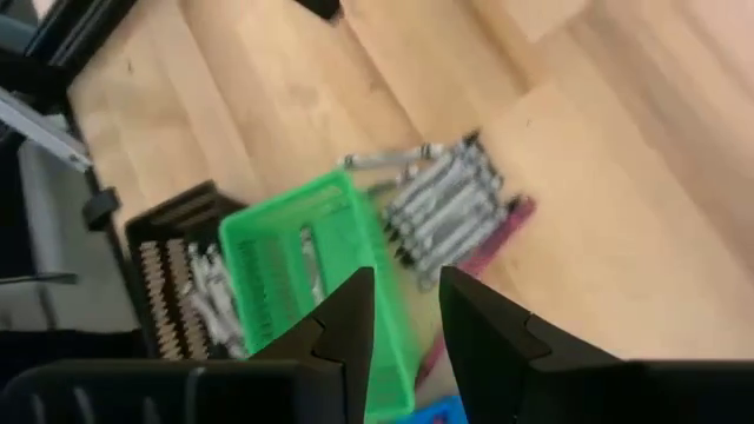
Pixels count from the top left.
**distance from fingertips to the slatted green basket at pixel (x=325, y=206)?**
18.5 cm

**Would you say the black basket at pixel (x=182, y=223) is less than 40 cm from the gripper's fingertips?**
yes

